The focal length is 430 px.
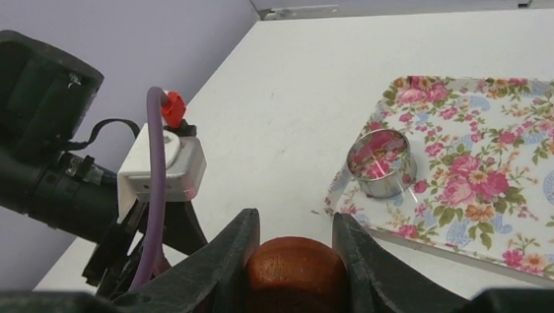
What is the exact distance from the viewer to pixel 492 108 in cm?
44.8

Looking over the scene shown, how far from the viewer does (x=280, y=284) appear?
99mm

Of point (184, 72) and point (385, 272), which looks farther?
point (184, 72)

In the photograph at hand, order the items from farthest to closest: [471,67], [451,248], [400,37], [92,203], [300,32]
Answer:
1. [300,32]
2. [400,37]
3. [471,67]
4. [451,248]
5. [92,203]

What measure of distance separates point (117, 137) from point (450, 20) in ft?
1.880

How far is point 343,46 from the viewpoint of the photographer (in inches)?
26.43

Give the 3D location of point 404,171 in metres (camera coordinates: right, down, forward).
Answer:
(0.132, 0.016, 0.433)

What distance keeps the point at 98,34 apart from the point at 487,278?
2.195ft

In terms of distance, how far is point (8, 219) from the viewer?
0.674 meters

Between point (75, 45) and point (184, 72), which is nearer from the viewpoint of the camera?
point (75, 45)

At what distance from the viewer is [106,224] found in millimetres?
324

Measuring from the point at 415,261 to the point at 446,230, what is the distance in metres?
0.040

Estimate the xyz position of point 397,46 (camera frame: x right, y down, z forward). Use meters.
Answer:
(0.172, -0.156, 0.603)

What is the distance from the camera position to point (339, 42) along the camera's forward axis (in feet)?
2.244

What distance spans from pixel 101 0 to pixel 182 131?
1.718 ft

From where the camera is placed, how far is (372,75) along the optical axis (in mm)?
591

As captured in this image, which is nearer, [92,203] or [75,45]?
[92,203]

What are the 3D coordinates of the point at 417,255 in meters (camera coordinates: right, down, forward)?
(0.132, 0.093, 0.390)

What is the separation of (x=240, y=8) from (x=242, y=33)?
2.03 inches

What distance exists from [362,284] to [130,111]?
0.757 m

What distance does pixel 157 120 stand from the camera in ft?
0.745

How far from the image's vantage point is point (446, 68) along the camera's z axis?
527 millimetres

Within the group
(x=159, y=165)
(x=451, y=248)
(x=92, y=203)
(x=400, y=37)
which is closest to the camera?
(x=159, y=165)
